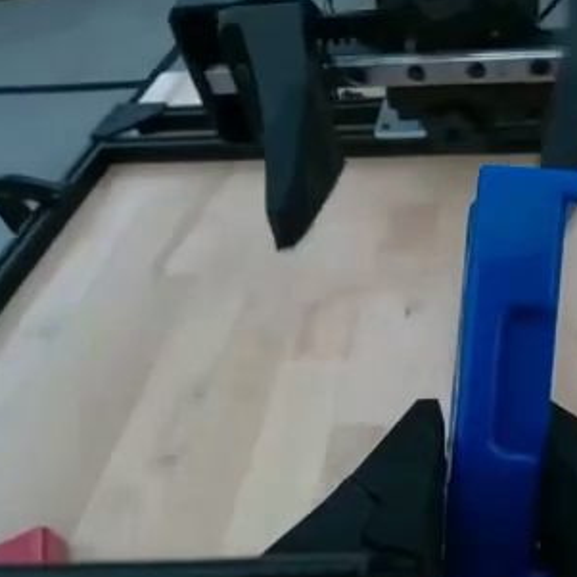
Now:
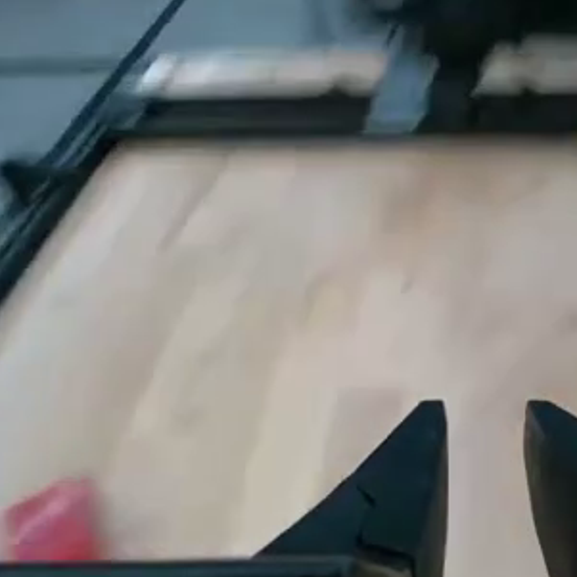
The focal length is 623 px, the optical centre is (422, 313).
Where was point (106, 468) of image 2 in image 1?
[80, 513]
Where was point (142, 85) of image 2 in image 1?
[141, 102]
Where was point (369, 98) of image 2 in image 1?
[373, 111]
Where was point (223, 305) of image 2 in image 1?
[214, 332]
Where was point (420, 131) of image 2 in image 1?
[428, 144]
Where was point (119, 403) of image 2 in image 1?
[99, 440]
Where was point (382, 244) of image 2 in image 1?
[385, 265]
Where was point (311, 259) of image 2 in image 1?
[309, 282]
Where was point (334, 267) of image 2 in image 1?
[333, 290]
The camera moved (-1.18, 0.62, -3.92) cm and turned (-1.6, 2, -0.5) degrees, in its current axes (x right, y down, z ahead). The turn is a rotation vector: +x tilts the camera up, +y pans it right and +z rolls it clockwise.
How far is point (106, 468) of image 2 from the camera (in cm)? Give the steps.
In image 1: (80, 513)
Lens distortion: small
Corrected for the turn = (80, 513) rotated by (1.6, -2, 0.5) degrees = (53, 495)
Shift in x = 53 - 106 = -53 px
Pixels from centre = 53 - 422 = -369 px
Depth = (focal length * move right - pixels from centre * move ahead) / shift = (623 * (-1.18) - (-369) * (-3.92)) / (-53) = (-735.14 - 1446.48) / (-53) = -2181.62 / (-53) = 41.2 cm
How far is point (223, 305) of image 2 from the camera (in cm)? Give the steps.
In image 1: (214, 332)
Lens distortion: small
Corrected for the turn = (214, 332) rotated by (1.6, -2, 0.5) degrees = (190, 313)
Shift in x = 190 - 223 = -33 px
Pixels from centre = 190 - 422 = -232 px
Depth = (focal length * move right - pixels from centre * move ahead) / shift = (623 * (-1.18) - (-232) * (-3.92)) / (-33) = (-735.14 - 909.44) / (-33) = -1644.58 / (-33) = 49.8 cm
